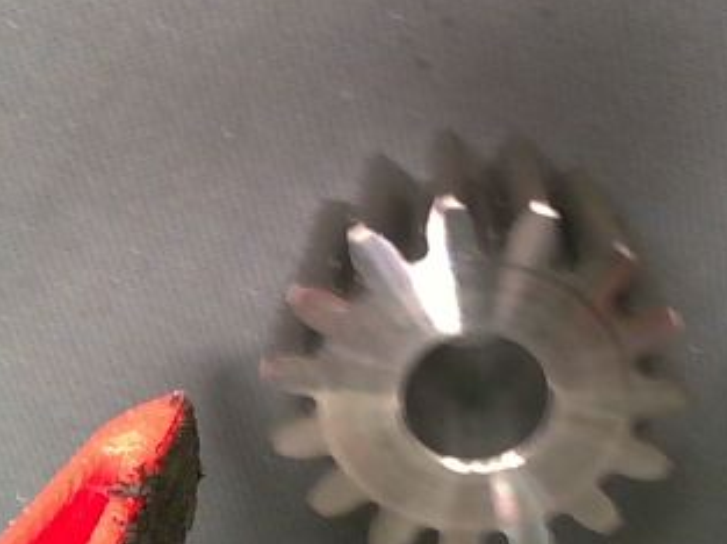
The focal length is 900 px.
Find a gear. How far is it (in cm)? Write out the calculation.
Location: (481, 382)
Endpoints: (323, 476), (632, 283)
Span in pixels = √((632 − 323)² + (476 − 283)²) = 364 px
Physical span ≈ 3.9 cm
Depth = focal length × physical span ÷ span in pixels = 900 × 3.9 ÷ 364 = 9.6 cm
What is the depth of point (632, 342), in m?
0.092
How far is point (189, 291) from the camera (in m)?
0.111
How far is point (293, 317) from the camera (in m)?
0.099
